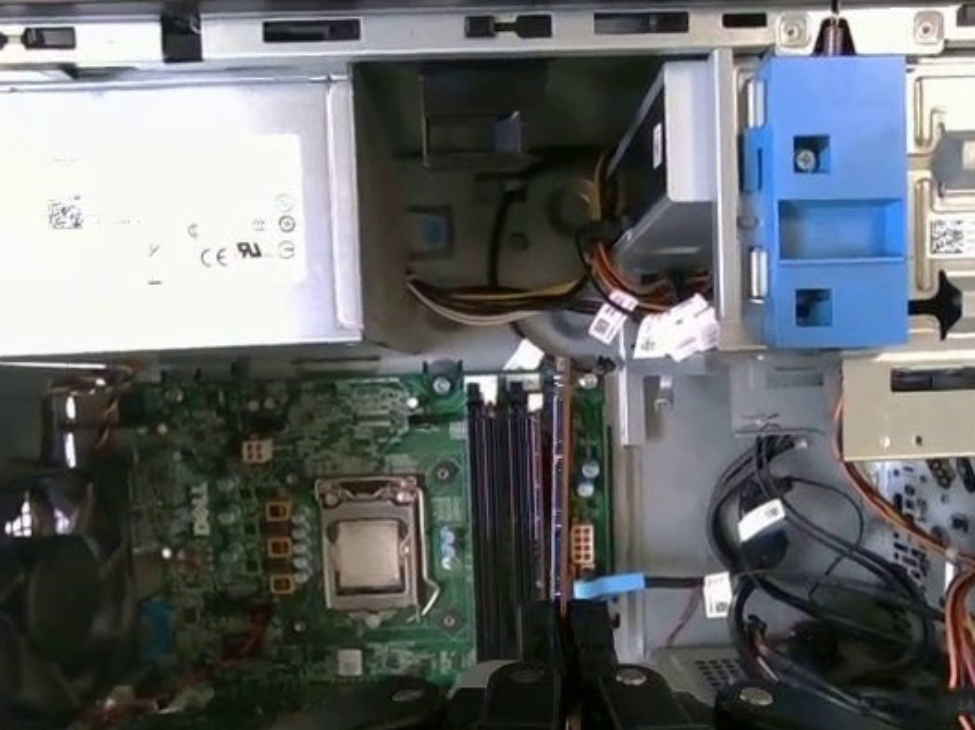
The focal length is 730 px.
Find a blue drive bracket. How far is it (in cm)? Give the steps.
Position in the image: (827, 135)
Edges: (824, 58), (828, 348)
Apparent size = √((828 − 824)² + (348 − 58)²) = 290 px
Actual size ≈ 8.1 cm
Depth = focal length × actual size / apparent size = 730 × 8.1 / 290 = 20.4 cm
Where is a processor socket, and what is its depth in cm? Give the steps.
Position in the image: (370, 514)
Edges: (367, 476), (377, 611)
Apparent size = √((377 − 367)² + (611 − 476)²) = 135 px
Actual size ≈ 6.8 cm
Depth = focal length × actual size / apparent size = 730 × 6.8 / 135 = 36.8 cm
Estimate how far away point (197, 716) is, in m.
0.35
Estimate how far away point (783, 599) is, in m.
0.37
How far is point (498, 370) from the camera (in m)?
0.37
